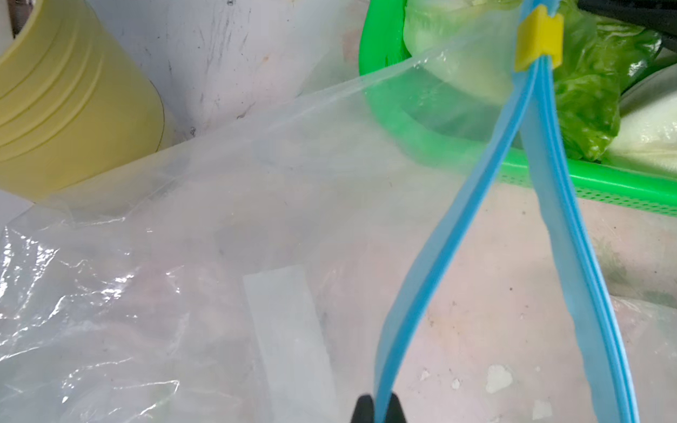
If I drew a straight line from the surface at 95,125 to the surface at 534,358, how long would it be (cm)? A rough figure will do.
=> Around 32 cm.
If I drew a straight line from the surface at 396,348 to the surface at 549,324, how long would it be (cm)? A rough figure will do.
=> Around 24 cm.
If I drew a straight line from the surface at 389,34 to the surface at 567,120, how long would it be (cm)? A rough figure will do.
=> Around 13 cm.
